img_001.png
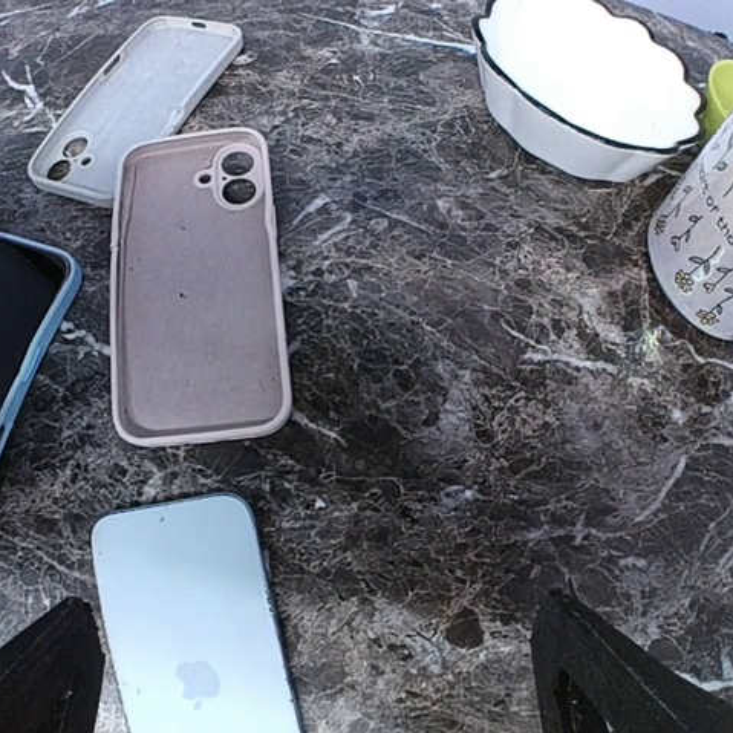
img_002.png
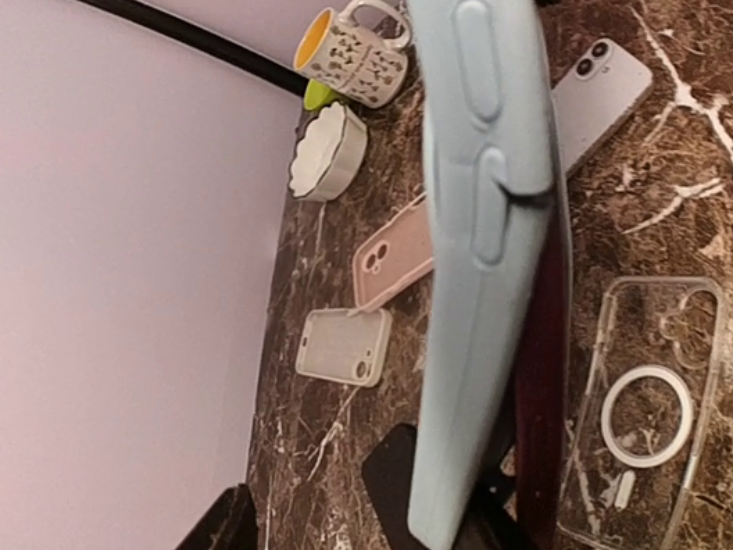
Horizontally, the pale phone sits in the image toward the right.
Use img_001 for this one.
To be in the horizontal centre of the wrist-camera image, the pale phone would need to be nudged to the right.
